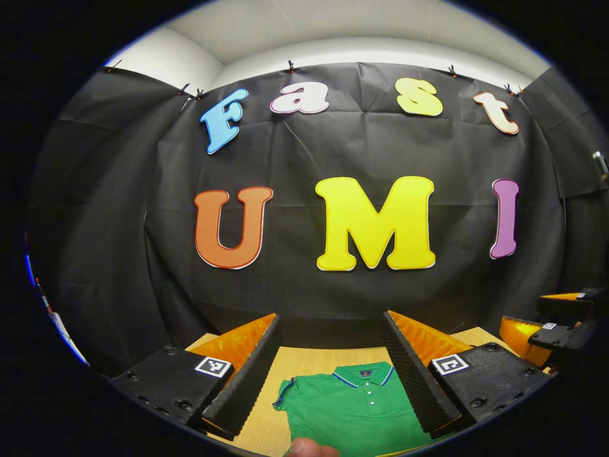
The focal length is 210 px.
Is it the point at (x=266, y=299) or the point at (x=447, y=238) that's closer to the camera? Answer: the point at (x=447, y=238)
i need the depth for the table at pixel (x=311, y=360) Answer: 50.4 cm
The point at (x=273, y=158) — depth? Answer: 61.9 cm
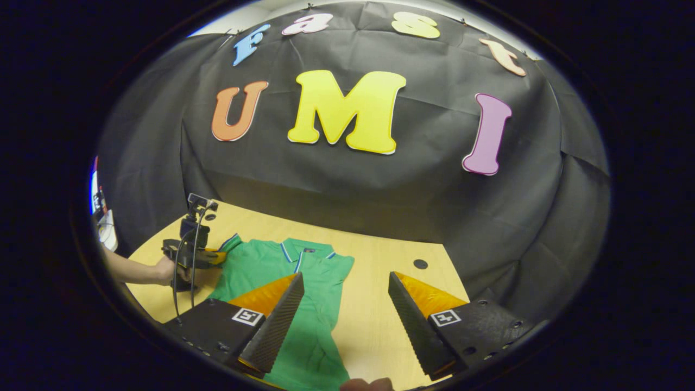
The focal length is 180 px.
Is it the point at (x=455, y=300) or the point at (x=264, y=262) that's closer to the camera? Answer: the point at (x=455, y=300)
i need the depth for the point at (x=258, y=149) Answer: 53.2 cm
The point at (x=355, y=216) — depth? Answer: 60.5 cm
